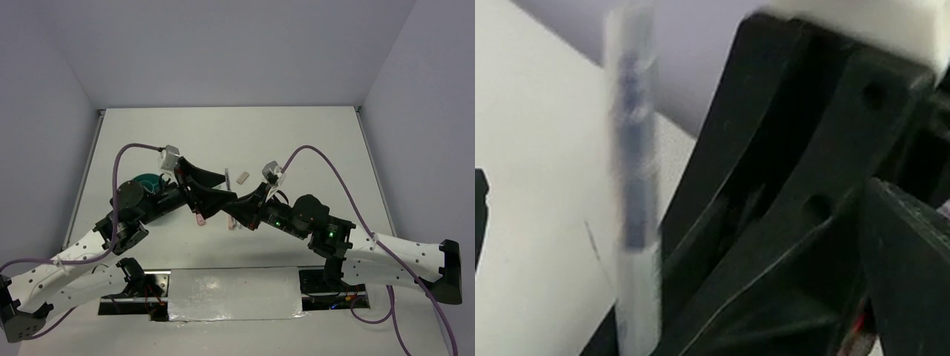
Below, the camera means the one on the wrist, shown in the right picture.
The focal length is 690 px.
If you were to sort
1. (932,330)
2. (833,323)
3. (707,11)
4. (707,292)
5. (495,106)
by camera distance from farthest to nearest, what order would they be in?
(707,11) > (495,106) > (833,323) > (707,292) > (932,330)

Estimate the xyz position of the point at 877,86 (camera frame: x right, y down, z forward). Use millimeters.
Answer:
(44, -25, 186)

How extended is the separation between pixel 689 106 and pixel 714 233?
0.649 meters

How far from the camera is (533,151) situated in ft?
2.100

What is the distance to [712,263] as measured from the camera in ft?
0.632

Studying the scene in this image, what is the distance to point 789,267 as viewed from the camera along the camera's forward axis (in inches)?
7.31

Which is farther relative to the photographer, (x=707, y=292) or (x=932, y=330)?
(x=707, y=292)

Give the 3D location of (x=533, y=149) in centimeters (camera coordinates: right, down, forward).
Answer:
(-16.8, -2.7, 64.2)

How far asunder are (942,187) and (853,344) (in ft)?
0.180

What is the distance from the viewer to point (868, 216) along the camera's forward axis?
0.142m

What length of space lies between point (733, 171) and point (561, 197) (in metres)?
0.458

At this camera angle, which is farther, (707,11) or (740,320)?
(707,11)

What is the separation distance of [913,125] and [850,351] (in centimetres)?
7.4

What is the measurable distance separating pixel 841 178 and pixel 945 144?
38mm

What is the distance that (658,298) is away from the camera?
0.176 metres

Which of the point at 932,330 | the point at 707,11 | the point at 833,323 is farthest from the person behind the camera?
the point at 707,11

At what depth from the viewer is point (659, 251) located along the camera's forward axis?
0.173 m

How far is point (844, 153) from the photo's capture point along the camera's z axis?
18.4 cm

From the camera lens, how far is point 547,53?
74.5 centimetres

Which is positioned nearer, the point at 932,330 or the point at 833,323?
the point at 932,330

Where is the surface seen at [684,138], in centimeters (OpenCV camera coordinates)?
(-3.3, -4.8, 80.1)

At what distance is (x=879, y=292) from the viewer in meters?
0.136

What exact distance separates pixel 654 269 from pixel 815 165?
52mm
